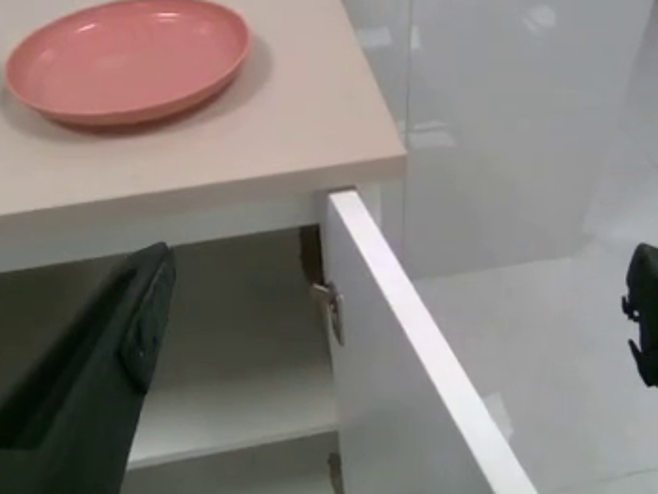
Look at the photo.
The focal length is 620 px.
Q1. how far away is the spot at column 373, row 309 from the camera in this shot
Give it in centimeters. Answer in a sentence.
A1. From where the picture was taken, the spot at column 373, row 309 is about 34.5 cm away.

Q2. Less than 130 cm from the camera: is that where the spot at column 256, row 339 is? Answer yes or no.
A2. yes

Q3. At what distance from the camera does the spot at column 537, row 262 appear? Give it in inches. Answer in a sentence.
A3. In camera coordinates, the spot at column 537, row 262 has a depth of 51.4 in.

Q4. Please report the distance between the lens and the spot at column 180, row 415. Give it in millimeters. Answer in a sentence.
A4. The range from the camera to the spot at column 180, row 415 is 654 mm.

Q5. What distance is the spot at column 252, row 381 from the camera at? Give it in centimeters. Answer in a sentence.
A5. Looking through the camera, the spot at column 252, row 381 is about 67.5 cm away.

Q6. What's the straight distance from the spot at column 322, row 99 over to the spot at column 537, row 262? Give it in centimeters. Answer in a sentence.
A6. The distance separating the spot at column 322, row 99 and the spot at column 537, row 262 is roughly 101.5 cm.

